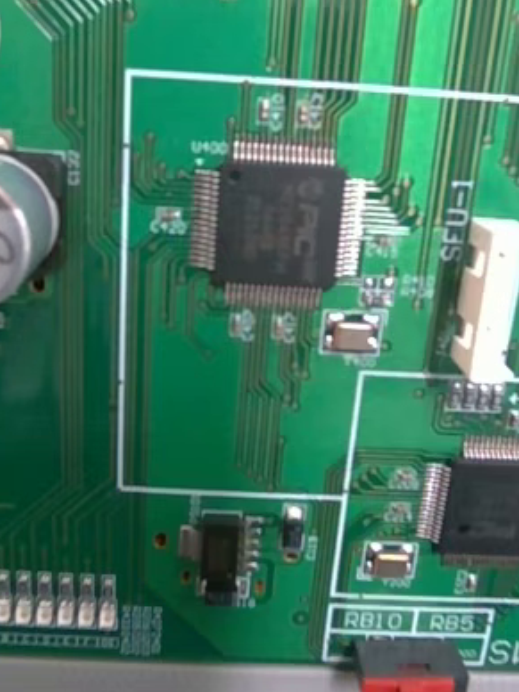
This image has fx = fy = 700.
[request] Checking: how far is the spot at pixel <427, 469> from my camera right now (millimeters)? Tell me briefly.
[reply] The camera is separated from the spot at pixel <427, 469> by 64 millimetres.
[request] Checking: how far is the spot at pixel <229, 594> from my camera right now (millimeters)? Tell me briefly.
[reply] The camera is separated from the spot at pixel <229, 594> by 67 millimetres.
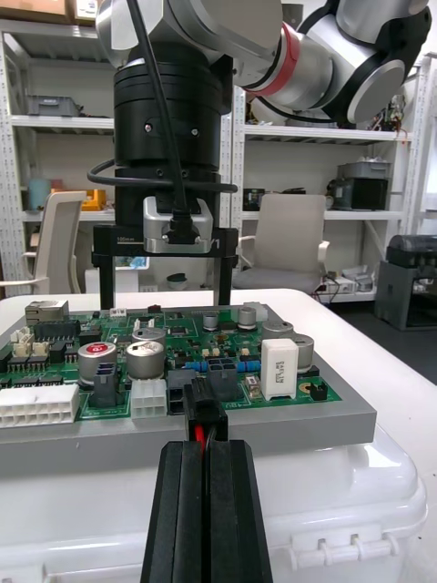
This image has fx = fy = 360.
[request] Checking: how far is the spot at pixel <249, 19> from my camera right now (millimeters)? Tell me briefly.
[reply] The camera is separated from the spot at pixel <249, 19> by 255 millimetres.
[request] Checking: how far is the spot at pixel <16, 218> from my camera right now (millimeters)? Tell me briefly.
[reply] The camera is separated from the spot at pixel <16, 218> by 2304 millimetres.
